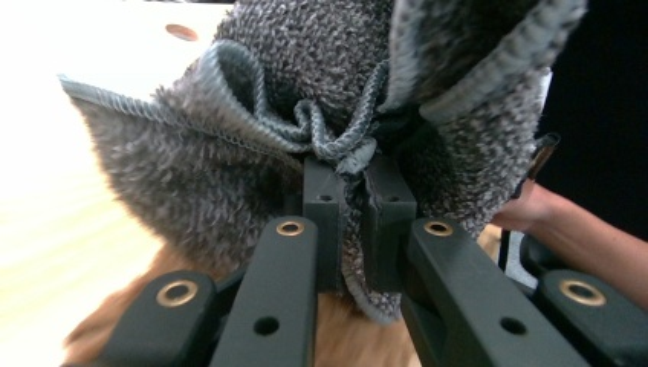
(1) So how far away from us is the spot at pixel x=46, y=25 in this picture?
Solution: 0.360 m
(2) Need the farther of the spot at pixel x=22, y=66 and the spot at pixel x=367, y=61 from the camera.
Solution: the spot at pixel x=22, y=66
(3) What's the depth of the spot at pixel x=77, y=334 in this frame?
Solution: 0.188 m
